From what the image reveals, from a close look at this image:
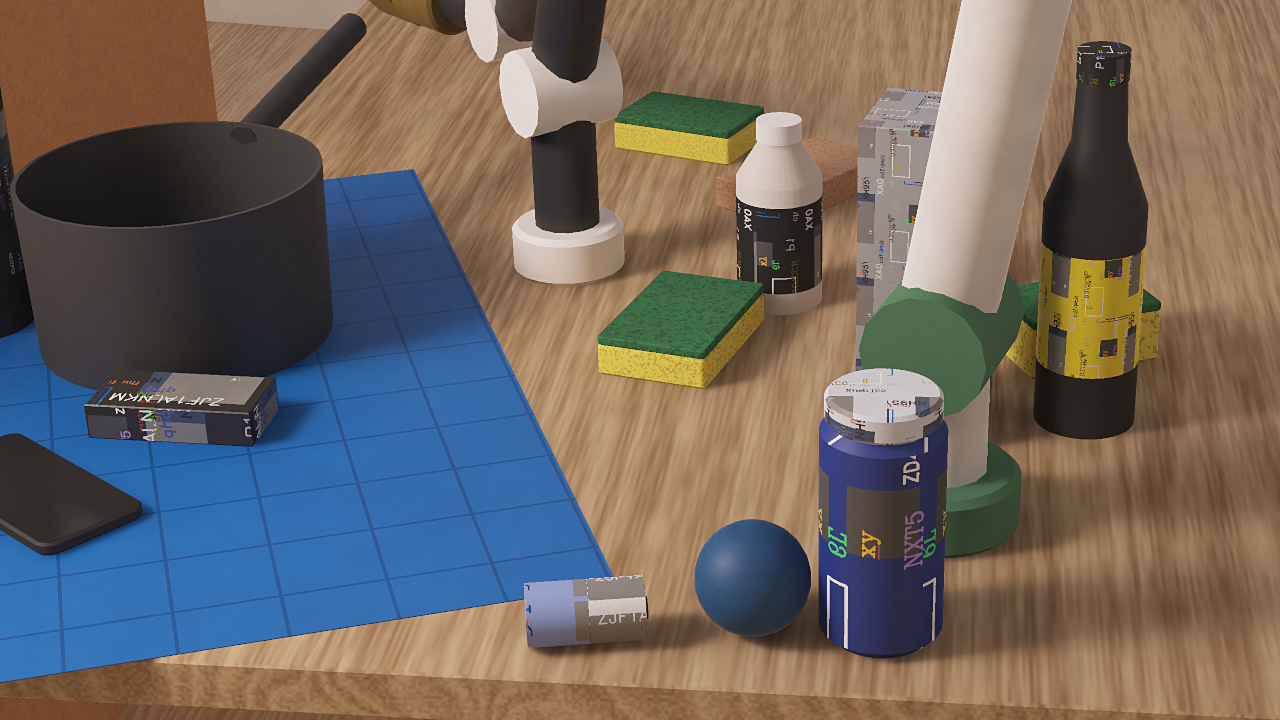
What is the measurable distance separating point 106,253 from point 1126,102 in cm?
61.9

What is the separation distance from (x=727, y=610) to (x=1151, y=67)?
100.6 cm

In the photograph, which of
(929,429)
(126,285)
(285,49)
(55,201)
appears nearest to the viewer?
(929,429)

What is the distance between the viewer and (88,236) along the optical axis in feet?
4.591

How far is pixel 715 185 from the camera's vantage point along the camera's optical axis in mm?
1751

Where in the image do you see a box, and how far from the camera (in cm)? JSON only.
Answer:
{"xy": [182, 408], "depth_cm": 137.3}

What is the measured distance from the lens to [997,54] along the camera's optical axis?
111.4cm

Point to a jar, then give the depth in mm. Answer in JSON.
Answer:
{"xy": [882, 512], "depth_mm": 1100}

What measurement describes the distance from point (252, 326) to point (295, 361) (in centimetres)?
4.8

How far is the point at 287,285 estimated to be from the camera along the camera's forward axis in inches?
57.27

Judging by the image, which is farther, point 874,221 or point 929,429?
point 874,221

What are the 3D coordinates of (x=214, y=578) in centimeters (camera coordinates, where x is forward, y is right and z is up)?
(123.4, -23.1, -11.8)

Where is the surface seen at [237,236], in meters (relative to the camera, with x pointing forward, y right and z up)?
(1.413, -0.250, 0.077)

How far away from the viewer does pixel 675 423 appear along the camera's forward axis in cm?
138.6

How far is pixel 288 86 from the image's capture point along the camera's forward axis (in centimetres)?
160.6

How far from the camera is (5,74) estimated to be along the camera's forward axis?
7.340 ft

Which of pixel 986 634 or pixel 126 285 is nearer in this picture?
pixel 986 634

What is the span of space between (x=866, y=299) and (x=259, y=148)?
475mm

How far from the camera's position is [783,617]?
1.141 metres
